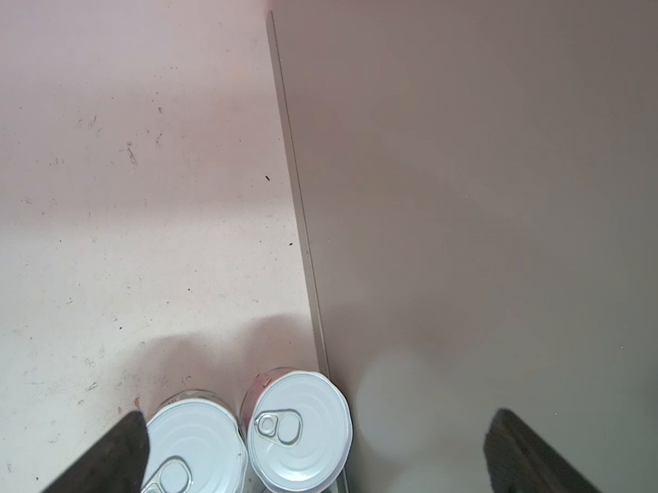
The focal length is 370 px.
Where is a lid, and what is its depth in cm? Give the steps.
Pixel: (299, 429)
Endpoints: (251, 419), (349, 449)
Apparent span = sqrt((349 - 251)**2 + (449 - 419)**2) = 102 px
True span ~ 7.3 cm
Depth = focal length * true span / apparent span = 370 * 7.3 / 102 = 26.5 cm
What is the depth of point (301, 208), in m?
0.356
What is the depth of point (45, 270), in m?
0.293
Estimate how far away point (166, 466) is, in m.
0.228
